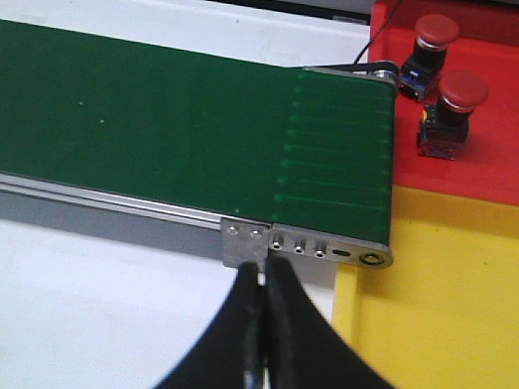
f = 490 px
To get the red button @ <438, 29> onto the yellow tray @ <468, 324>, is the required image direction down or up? down
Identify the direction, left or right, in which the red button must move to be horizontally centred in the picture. left
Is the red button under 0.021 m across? no
